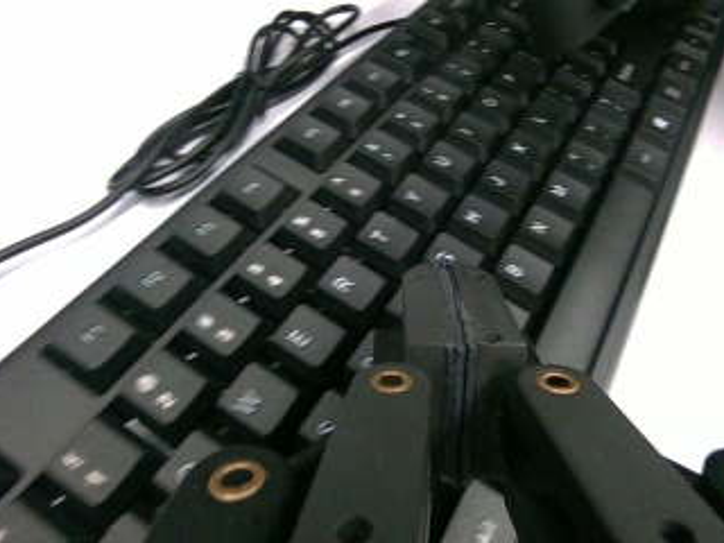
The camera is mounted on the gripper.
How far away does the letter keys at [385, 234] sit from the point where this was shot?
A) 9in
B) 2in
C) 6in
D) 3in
C
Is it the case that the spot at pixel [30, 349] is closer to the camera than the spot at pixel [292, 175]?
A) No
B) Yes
B
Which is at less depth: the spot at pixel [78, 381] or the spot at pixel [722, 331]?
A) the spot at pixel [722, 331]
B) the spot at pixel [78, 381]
B
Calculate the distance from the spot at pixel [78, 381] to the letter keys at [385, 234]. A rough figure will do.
3in.
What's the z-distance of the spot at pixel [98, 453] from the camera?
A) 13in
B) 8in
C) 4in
C
